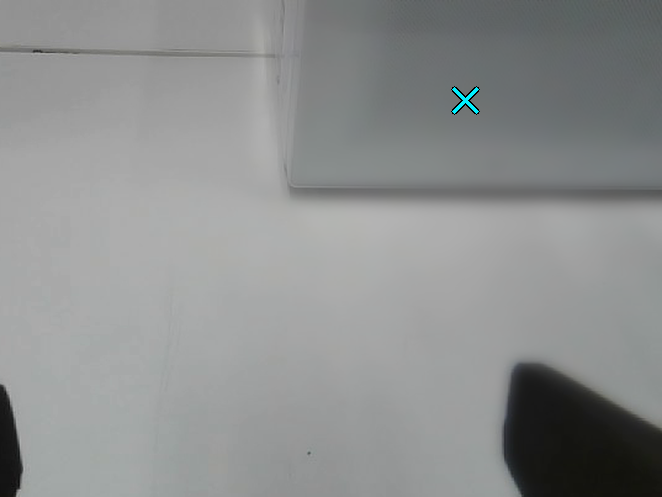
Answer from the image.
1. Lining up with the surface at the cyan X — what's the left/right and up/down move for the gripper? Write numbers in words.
thirteen centimetres right, three centimetres up
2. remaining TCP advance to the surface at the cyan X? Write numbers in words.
thirty centimetres
